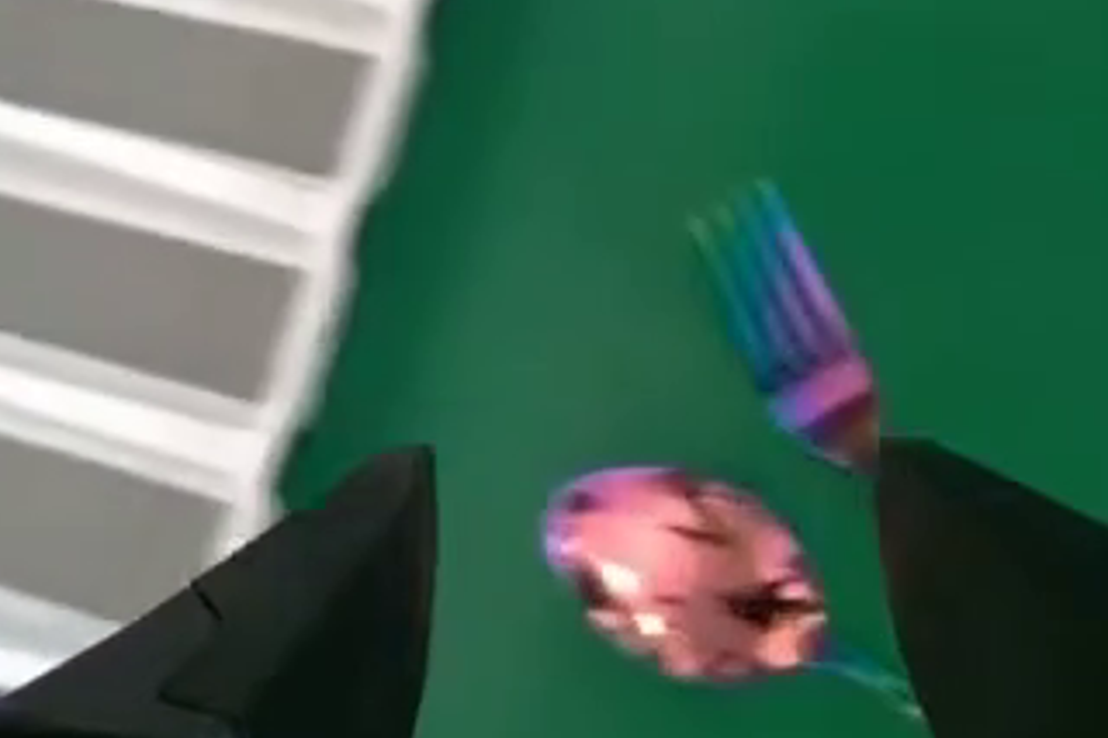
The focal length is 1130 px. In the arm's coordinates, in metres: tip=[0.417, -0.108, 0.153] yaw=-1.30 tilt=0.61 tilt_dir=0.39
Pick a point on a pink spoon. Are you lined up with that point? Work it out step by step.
Pink spoon: at (687, 573)
Spot straight below the gripper: (658, 566)
Gap right in the picture: about 0.007 m
Gap up in the picture: about -0.002 m
Picture right, in the arm's axes = (cos(yaw), sin(yaw)) = (cos(-1.30), sin(-1.30)) = (0.267, -0.964)
Picture up, in the arm's axes = (-sin(yaw), cos(yaw)) = (0.964, 0.267)
Move = gap right * picture right + gap up * picture up = 0.007 * (0.267, -0.964) + (-0.002) * (0.964, 0.267) = (0.000, -0.007) m
Target = tip + move = (0.417, -0.108) + (0.000, -0.007) = (0.417, -0.115) m
Distance to move = sqrt(0.000^2 + (-0.007)^2) = 0.007 m
Lined up (within 0.02 m)? 0.007 < 0.02, so yes
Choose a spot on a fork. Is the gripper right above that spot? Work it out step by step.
Fork: at (784, 320)
Spot straight below the gripper: (658, 566)
Gap right in the picture: about 0.032 m
Gap up in the picture: about 0.060 m
Picture right, in the arm's axes = (cos(yaw), sin(yaw)) = (cos(-1.30), sin(-1.30)) = (0.267, -0.964)
Picture up, in the arm's axes = (-sin(yaw), cos(yaw)) = (0.964, 0.267)
Move = gap right * picture right + gap up * picture up = 0.032 * (0.267, -0.964) + 0.060 * (0.964, 0.267) = (0.066, -0.015) m
Target = tip + move = (0.417, -0.108) + (0.066, -0.015) = (0.483, -0.123) m
Distance to move = sqrt(0.066^2 + (-0.015)^2) = 0.068 m
Lined up (within 0.02 m)? 0.068 >= 0.02, so no
